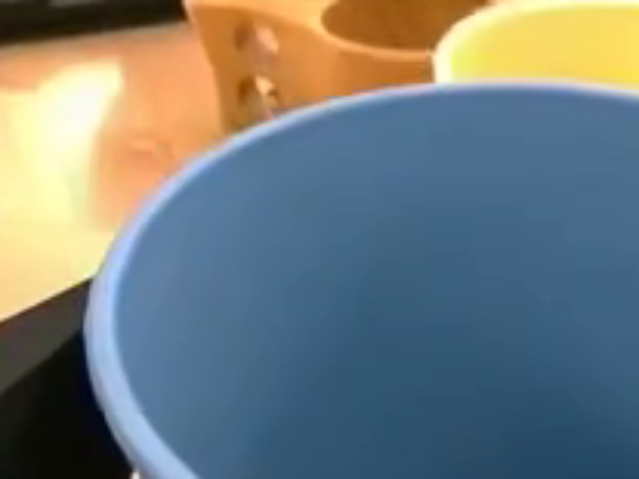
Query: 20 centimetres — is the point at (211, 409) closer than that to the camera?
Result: yes
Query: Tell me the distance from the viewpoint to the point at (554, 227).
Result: 13.1 centimetres
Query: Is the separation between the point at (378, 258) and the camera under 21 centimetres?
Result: yes
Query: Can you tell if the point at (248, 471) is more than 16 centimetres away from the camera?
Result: no
